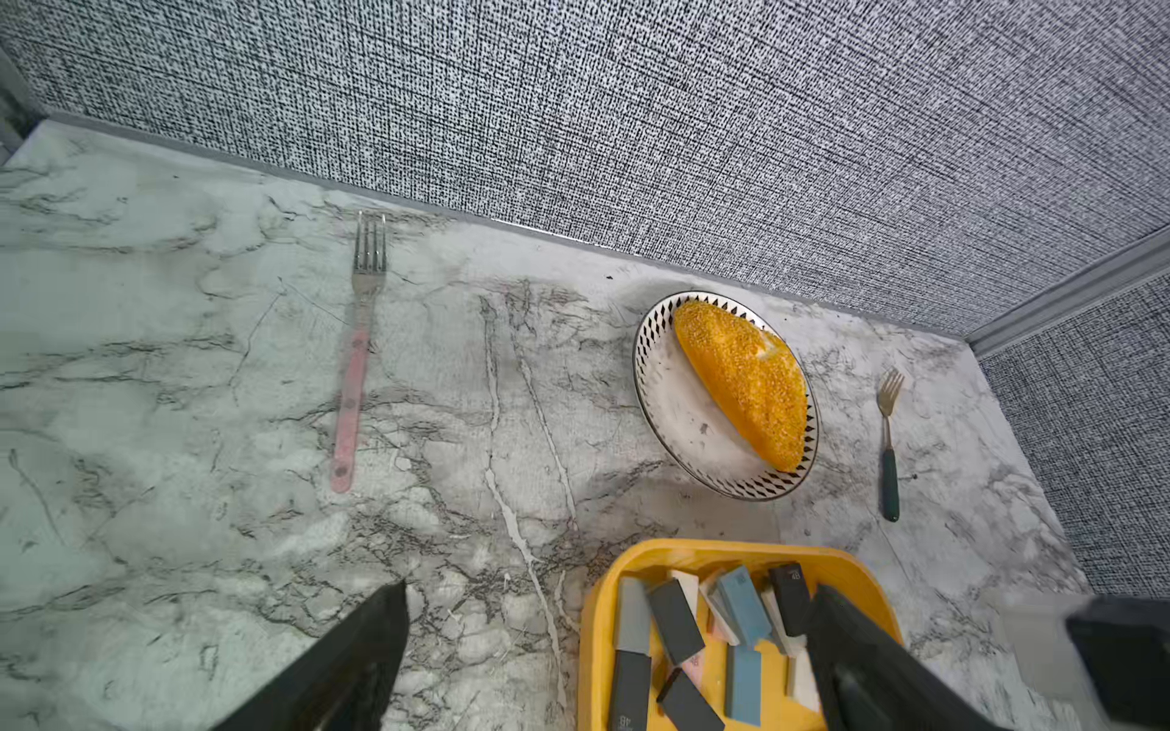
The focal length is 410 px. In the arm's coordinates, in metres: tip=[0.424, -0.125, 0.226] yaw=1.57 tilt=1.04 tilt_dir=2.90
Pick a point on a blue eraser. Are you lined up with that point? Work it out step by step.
Blue eraser: pixel (737, 587)
Going straight down, the gripper lands at: (478, 618)
Error right in the picture ≈ 0.171 m
Error up in the picture ≈ 0.017 m
Picture right, in the arm's axes = (cos(yaw), sin(yaw)) = (cos(1.57), sin(1.57)) = (0.001, 1.000)
Picture up, in the arm's axes = (-sin(yaw), cos(yaw)) = (-1.000, 0.001)
Move = error right × picture right + error up × picture up = 0.171 × (0.001, 1.000) + 0.017 × (-1.000, 0.001) = (-0.017, 0.171) m
Target = tip + move = (0.424, -0.125) + (-0.017, 0.171) = (0.407, 0.046) m
Length of the move = √((-0.017)² + 0.171²) = 0.172 m
Lined up (within 0.02 m)? 0.172 ≥ 0.02, so no
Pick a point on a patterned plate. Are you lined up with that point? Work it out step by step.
Patterned plate: pixel (692, 427)
Going straight down, the gripper lands at: (478, 618)
Error right in the picture ≈ 0.172 m
Error up in the picture ≈ 0.144 m
Picture right, in the arm's axes = (cos(yaw), sin(yaw)) = (cos(1.57), sin(1.57)) = (0.001, 1.000)
Picture up, in the arm's axes = (-sin(yaw), cos(yaw)) = (-1.000, 0.001)
Move = error right × picture right + error up × picture up = 0.172 × (0.001, 1.000) + 0.144 × (-1.000, 0.001) = (-0.144, 0.172) m
Target = tip + move = (0.424, -0.125) + (-0.144, 0.172) = (0.280, 0.047) m
Length of the move = √((-0.144)² + 0.172²) = 0.224 m
Lined up (within 0.02 m)? 0.224 ≥ 0.02, so no
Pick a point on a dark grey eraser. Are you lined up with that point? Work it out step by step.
Dark grey eraser: pixel (676, 625)
Going straight down, the gripper lands at: (478, 618)
Error right in the picture ≈ 0.127 m
Error up in the picture ≈ -0.004 m
Picture right, in the arm's axes = (cos(yaw), sin(yaw)) = (cos(1.57), sin(1.57)) = (0.001, 1.000)
Picture up, in the arm's axes = (-sin(yaw), cos(yaw)) = (-1.000, 0.001)
Move = error right × picture right + error up × picture up = 0.127 × (0.001, 1.000) + (-0.004) × (-1.000, 0.001) = (0.004, 0.127) m
Target = tip + move = (0.424, -0.125) + (0.004, 0.127) = (0.428, 0.002) m
Length of the move = √(0.004² + 0.127²) = 0.127 m
Lined up (within 0.02 m)? 0.127 ≥ 0.02, so no
